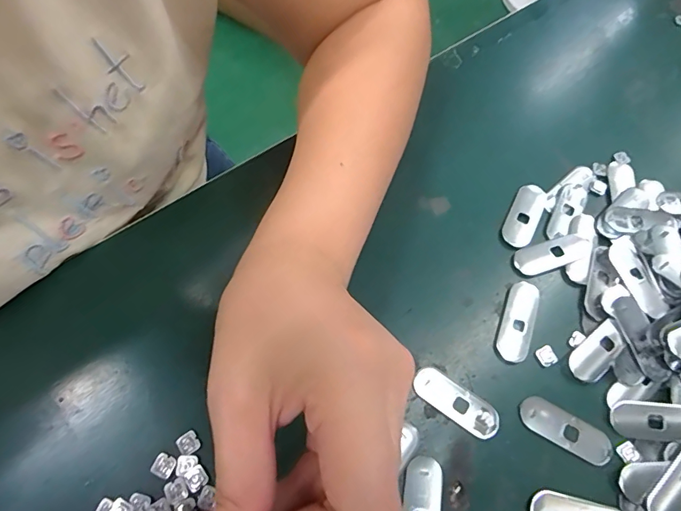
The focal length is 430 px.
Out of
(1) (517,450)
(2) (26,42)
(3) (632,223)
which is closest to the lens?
(2) (26,42)

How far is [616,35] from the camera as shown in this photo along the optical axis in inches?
14.43

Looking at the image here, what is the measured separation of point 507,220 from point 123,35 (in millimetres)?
241

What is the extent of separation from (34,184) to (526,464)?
29.3 cm

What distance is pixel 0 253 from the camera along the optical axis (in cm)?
22.4

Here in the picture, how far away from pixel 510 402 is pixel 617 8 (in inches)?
14.40

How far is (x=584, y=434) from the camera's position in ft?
0.77

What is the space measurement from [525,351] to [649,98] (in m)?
0.24

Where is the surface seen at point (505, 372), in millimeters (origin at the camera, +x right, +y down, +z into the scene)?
(95, 67, 245)

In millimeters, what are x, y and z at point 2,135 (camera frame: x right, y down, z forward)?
(-155, -55, 196)

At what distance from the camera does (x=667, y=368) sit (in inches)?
9.56

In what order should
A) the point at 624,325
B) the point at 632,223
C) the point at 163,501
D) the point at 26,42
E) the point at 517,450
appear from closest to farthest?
the point at 26,42 → the point at 163,501 → the point at 517,450 → the point at 624,325 → the point at 632,223

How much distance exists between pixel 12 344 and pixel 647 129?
47.1cm

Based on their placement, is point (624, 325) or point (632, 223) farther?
point (632, 223)

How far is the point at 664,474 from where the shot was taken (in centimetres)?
22.3

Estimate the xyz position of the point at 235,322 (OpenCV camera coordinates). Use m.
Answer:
(-0.037, 0.024, 0.153)

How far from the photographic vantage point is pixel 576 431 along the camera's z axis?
233 millimetres

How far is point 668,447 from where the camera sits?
0.751 feet

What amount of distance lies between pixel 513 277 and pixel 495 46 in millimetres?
206

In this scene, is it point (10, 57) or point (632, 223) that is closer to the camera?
point (10, 57)

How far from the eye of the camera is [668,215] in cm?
28.9

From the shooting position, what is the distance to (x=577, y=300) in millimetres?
266

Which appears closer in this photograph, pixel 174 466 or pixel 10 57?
pixel 10 57
